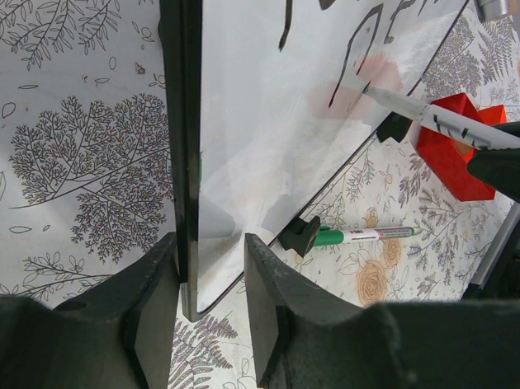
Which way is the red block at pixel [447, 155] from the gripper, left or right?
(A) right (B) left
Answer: A
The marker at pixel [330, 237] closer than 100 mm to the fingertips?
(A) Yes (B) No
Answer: B
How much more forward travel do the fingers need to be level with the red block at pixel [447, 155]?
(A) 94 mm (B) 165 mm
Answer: B
